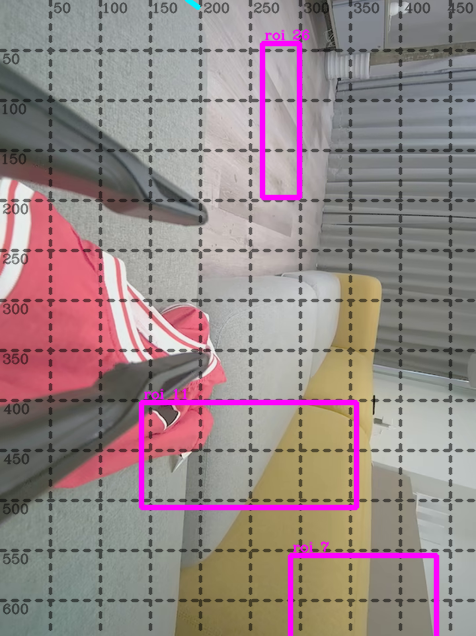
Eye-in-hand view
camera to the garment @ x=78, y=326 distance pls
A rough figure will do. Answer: 200 mm.
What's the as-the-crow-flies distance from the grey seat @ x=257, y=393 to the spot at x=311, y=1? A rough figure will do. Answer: 2574 mm.
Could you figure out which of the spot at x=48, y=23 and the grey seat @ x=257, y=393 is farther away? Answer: The grey seat @ x=257, y=393.
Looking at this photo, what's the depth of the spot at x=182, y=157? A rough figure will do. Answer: 332 mm.
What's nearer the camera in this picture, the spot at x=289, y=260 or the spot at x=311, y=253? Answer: The spot at x=289, y=260.
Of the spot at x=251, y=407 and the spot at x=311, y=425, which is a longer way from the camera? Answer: The spot at x=311, y=425.
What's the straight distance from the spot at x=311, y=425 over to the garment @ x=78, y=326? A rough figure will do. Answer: 1394 mm.
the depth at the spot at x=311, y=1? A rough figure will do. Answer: 1913 mm.
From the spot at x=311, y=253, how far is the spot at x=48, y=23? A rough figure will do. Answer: 3023 mm.
